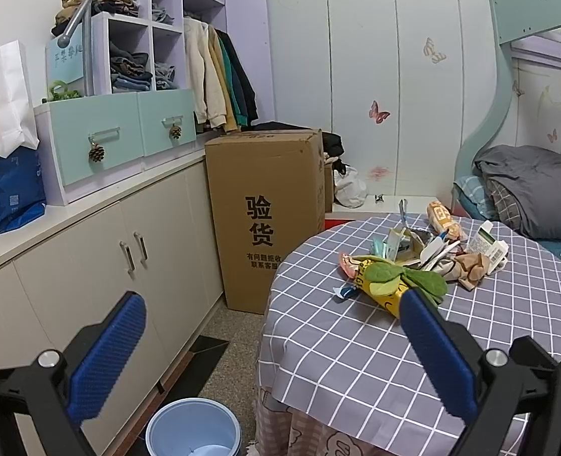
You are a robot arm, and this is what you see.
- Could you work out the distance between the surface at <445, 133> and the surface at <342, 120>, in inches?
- About 24.7 inches apart.
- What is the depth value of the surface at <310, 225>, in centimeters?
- Depth: 123.7 centimeters.
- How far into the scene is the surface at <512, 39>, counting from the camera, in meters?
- Estimated at 1.049 meters.
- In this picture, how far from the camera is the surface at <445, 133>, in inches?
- Approximately 61.7 inches.
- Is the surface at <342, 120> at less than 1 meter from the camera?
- No
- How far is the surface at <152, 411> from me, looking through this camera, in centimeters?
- It's about 91.5 centimeters away.
